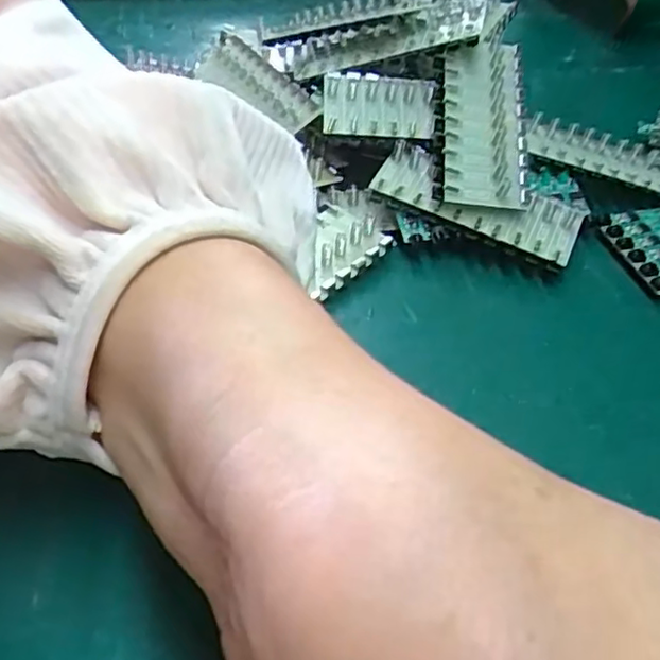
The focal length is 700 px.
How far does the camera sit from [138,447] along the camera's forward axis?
0.454ft

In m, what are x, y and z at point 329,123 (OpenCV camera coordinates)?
(0.000, -0.086, 0.292)

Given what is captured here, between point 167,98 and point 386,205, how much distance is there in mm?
120

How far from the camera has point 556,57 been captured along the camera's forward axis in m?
0.415

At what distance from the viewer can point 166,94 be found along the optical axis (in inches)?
6.97

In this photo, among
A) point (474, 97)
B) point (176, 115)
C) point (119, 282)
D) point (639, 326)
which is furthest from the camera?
point (474, 97)

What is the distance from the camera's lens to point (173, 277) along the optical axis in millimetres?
142

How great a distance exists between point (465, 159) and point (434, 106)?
0.034 meters

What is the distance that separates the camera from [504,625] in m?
0.075

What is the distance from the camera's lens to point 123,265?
0.143 m

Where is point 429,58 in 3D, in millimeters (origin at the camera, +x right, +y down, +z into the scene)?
(42, -114, 296)

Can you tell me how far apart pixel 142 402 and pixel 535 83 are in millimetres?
337

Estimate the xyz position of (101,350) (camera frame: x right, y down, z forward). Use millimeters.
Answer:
(-48, 4, 147)

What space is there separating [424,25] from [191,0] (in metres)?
0.232

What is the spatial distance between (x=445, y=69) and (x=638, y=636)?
0.253 m

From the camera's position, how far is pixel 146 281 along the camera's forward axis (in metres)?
0.141

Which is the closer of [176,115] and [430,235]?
[176,115]

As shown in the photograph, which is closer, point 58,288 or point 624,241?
point 58,288

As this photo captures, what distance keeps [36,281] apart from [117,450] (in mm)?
41

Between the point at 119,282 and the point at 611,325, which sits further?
the point at 611,325

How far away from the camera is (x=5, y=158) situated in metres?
0.165

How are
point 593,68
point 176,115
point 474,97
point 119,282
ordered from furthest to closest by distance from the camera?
point 593,68 → point 474,97 → point 176,115 → point 119,282

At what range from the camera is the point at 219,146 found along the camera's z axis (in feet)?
0.553
